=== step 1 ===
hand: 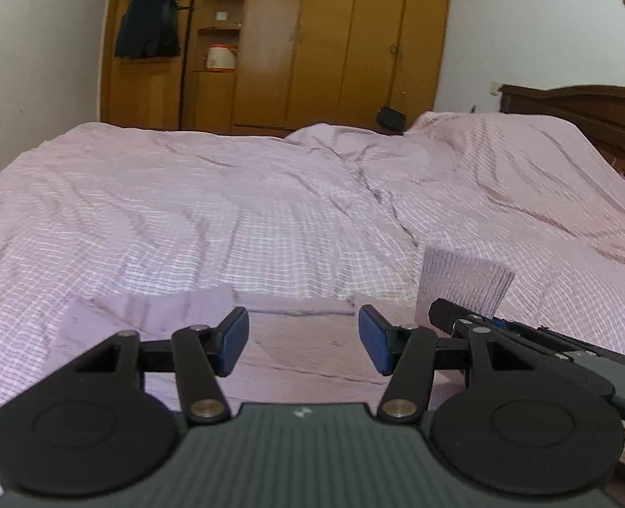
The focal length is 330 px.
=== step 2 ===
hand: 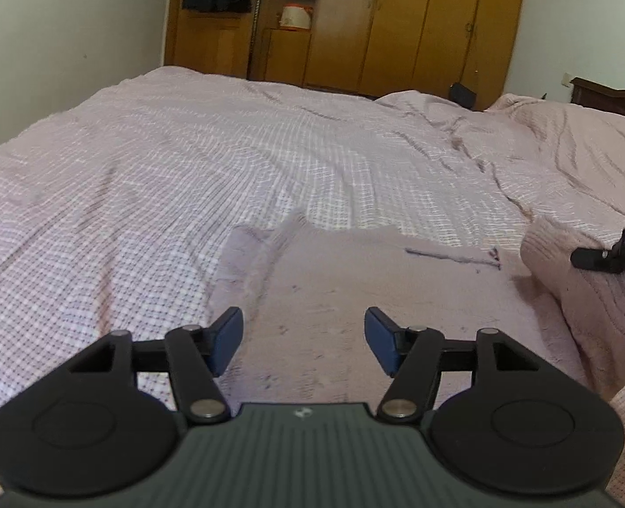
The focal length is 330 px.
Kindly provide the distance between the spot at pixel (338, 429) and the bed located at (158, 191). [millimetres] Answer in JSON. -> {"result_mm": 393}
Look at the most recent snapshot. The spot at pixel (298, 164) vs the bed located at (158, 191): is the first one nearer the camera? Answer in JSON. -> {"result": false}
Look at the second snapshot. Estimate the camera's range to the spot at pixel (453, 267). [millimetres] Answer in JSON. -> {"result_mm": 362}
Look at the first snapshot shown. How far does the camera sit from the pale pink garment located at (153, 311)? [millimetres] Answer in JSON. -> {"result_mm": 332}
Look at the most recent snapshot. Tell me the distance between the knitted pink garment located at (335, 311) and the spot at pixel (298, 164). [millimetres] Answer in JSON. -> {"result_mm": 320}
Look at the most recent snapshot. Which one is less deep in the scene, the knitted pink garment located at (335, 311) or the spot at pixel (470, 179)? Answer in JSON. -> {"result": "knitted pink garment located at (335, 311)"}
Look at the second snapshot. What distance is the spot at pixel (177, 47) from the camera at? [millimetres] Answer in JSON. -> {"result_mm": 2694}
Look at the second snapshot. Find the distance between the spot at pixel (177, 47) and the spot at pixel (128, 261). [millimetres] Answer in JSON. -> {"result_mm": 3437}
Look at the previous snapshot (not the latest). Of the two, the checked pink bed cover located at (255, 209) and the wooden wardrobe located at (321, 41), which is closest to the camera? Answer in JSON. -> {"result": "checked pink bed cover"}
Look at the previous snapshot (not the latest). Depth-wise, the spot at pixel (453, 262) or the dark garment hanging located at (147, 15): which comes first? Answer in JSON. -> {"result": "spot at pixel (453, 262)"}
